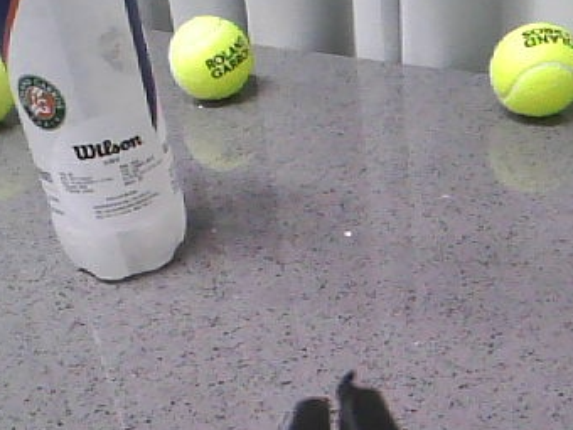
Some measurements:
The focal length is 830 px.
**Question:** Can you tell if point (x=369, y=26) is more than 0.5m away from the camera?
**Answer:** Yes.

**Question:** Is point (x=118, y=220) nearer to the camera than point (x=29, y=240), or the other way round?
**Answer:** point (x=118, y=220)

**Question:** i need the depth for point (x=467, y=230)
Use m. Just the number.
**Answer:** 0.497

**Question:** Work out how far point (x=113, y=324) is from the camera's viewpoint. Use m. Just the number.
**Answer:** 0.452

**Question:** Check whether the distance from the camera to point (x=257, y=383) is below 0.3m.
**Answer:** No.

